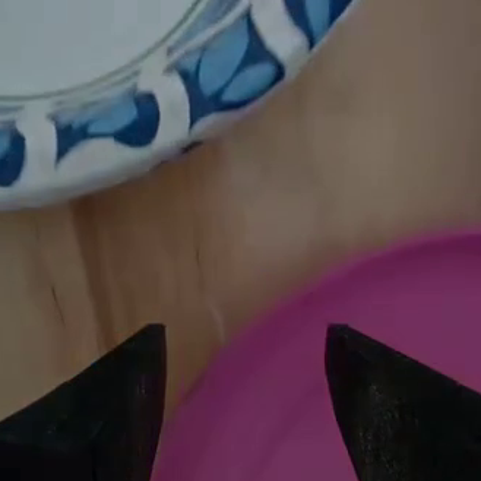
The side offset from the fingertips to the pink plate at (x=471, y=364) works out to 6.9cm to the right.
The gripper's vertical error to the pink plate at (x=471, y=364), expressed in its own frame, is 2.2cm down.
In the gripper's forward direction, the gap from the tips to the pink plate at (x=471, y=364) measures 2.9cm.
